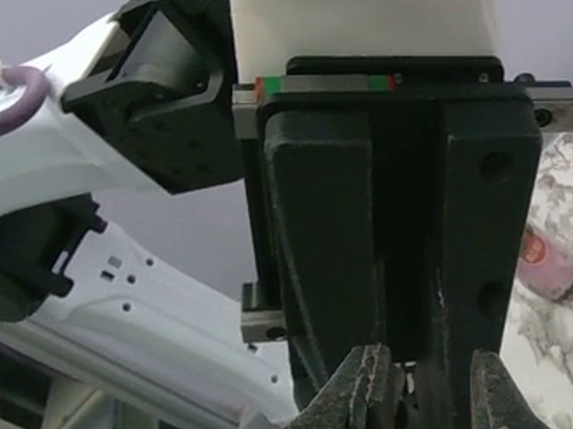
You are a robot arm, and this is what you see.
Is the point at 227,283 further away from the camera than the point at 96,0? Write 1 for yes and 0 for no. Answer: 1
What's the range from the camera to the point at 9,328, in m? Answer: 0.81m
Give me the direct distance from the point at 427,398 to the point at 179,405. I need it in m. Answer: 0.73m
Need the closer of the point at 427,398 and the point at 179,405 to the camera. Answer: the point at 427,398
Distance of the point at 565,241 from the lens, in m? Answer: 0.66m
